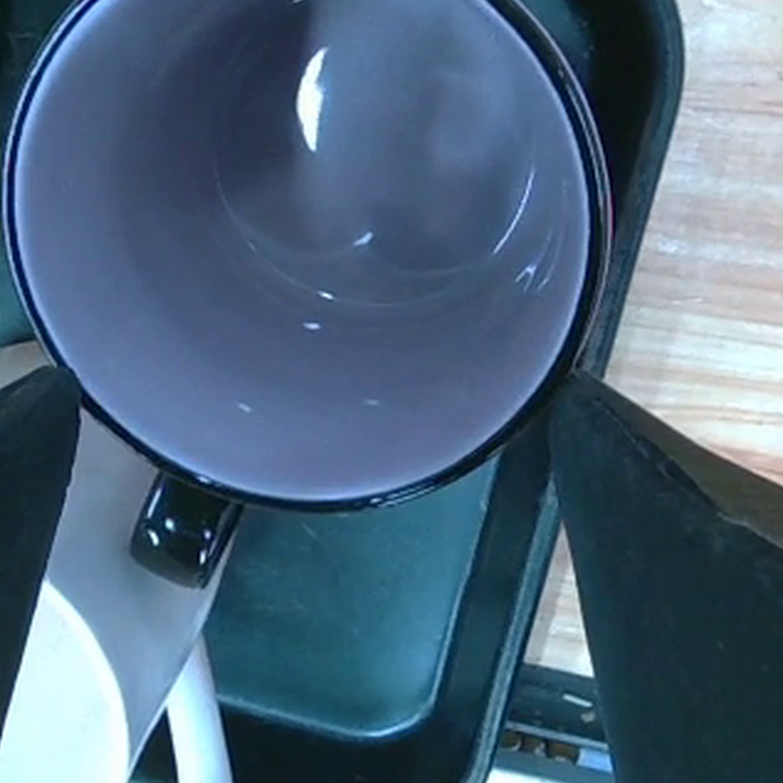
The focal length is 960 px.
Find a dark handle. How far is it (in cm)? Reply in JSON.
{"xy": [186, 524], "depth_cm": 17.2}
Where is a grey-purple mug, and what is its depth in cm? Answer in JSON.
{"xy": [305, 216], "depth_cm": 20.9}
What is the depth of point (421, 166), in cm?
20.4
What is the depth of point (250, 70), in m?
0.195
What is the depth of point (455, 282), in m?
0.204
